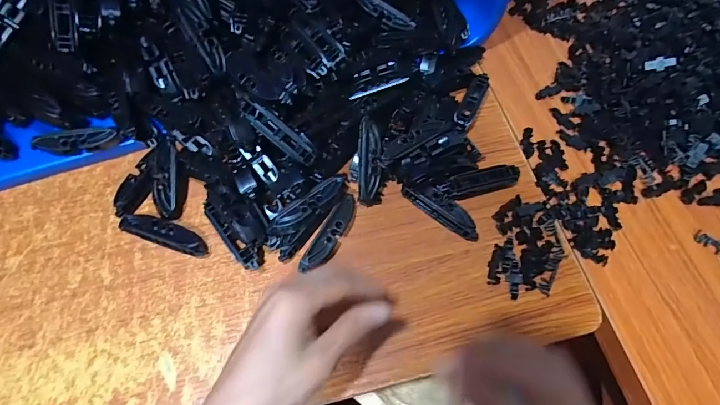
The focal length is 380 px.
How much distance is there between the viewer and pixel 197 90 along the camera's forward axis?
33.7 centimetres

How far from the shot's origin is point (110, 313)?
1.066 feet

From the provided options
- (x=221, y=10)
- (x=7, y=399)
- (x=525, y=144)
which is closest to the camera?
(x=7, y=399)

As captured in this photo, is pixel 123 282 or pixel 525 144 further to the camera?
pixel 525 144

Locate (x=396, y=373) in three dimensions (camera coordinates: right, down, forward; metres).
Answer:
(0.030, 0.135, 0.307)

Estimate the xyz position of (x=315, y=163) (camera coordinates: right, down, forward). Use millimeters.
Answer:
(-38, -35, 336)

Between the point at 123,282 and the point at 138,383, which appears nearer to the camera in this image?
the point at 138,383

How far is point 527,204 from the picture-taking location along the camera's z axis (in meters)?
0.362

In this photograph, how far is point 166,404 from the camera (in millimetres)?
295

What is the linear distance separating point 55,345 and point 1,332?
4.6cm

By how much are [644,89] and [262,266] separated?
42.6 centimetres

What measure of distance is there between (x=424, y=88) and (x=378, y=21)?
0.087 m

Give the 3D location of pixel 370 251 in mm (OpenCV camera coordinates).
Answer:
(10, 44, 349)

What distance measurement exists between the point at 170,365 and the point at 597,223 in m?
0.392

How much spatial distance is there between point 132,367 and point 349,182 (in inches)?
9.20

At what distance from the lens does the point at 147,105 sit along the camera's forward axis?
364mm

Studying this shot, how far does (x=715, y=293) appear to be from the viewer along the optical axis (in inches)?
13.33

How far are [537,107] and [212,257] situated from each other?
37.3 cm

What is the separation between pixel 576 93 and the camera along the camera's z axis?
430 mm

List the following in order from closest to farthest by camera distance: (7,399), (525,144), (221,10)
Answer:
(7,399)
(221,10)
(525,144)

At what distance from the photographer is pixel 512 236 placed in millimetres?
353

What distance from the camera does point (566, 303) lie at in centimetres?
32.9
